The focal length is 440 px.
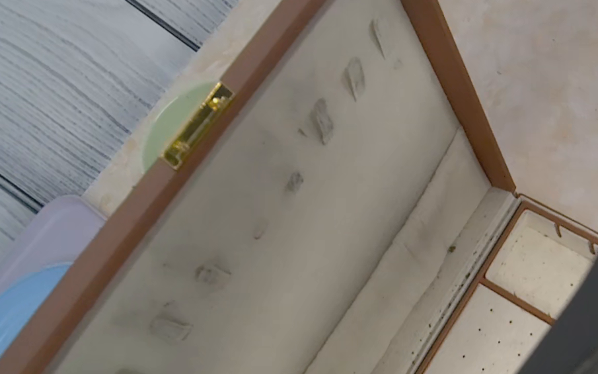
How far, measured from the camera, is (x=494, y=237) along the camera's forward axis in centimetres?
26.5

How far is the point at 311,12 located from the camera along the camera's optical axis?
19.3cm

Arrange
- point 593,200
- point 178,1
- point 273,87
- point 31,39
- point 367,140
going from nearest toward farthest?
1. point 273,87
2. point 367,140
3. point 593,200
4. point 31,39
5. point 178,1

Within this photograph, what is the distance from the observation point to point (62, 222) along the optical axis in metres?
0.523

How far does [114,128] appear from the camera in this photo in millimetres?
567

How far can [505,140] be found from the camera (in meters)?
0.366

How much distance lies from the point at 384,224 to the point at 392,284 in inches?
1.49

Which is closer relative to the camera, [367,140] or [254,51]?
[254,51]

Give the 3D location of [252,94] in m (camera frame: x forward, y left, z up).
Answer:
(0.187, 0.014, 0.030)

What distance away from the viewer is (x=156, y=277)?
186 millimetres

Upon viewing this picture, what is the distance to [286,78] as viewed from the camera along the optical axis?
19.7 cm

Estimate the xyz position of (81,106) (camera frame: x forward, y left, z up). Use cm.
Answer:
(54.5, 20.0, 6.4)

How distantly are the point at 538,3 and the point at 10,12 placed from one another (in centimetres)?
46.5

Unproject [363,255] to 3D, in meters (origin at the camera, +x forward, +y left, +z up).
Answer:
(0.254, -0.037, -0.037)

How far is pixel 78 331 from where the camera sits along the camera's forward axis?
0.175 metres

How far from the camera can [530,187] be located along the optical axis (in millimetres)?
336

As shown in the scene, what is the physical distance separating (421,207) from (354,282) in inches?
2.41

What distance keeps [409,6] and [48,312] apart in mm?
183

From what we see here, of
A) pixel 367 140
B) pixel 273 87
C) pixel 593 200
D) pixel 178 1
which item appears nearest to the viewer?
pixel 273 87

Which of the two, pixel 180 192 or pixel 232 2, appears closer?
pixel 180 192

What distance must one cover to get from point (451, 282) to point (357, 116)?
11.3 centimetres

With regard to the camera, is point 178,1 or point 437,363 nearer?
point 437,363

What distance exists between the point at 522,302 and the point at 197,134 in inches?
7.48
